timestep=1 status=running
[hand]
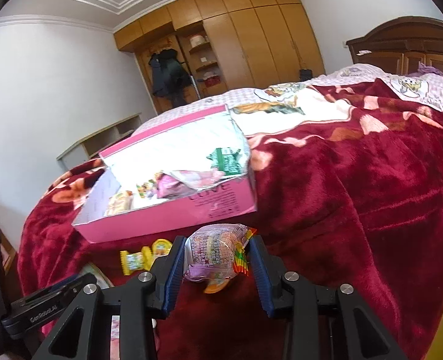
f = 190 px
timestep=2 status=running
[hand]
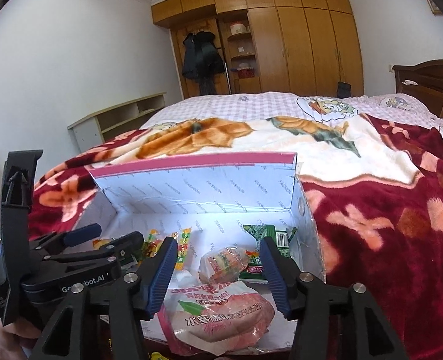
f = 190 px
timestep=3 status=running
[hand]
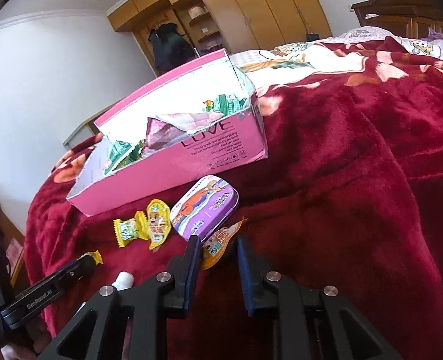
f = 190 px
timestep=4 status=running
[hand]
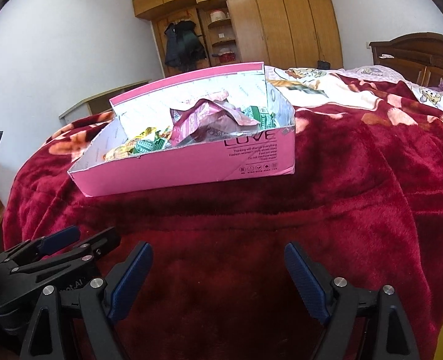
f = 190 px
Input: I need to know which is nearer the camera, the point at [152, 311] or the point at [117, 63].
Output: The point at [152, 311].
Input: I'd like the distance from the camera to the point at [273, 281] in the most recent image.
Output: 0.109 m.
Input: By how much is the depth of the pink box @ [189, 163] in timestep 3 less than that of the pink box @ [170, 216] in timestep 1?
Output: 0.037 m.
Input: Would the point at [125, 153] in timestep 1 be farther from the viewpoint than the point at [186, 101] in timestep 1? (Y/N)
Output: N.
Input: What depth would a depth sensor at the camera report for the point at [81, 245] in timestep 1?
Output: 0.259 m.
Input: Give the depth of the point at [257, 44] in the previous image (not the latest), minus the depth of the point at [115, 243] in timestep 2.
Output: 2.052 m.
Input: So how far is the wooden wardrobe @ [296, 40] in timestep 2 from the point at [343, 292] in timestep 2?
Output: 2.930 m.
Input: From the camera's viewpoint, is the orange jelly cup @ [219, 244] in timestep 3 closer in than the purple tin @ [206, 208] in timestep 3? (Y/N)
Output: Y.
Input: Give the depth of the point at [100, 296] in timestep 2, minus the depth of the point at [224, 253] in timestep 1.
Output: -0.041 m.
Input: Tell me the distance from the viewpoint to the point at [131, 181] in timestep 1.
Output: 0.376 m.
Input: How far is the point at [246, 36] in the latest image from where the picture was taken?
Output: 2.161 m.
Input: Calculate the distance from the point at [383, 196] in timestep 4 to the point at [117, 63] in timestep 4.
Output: 2.720 m.
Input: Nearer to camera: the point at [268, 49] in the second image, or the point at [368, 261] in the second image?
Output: The point at [368, 261] in the second image.
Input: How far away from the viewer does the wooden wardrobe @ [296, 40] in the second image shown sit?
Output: 1.957 m.
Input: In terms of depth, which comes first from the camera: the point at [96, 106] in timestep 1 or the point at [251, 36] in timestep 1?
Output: The point at [96, 106] in timestep 1.
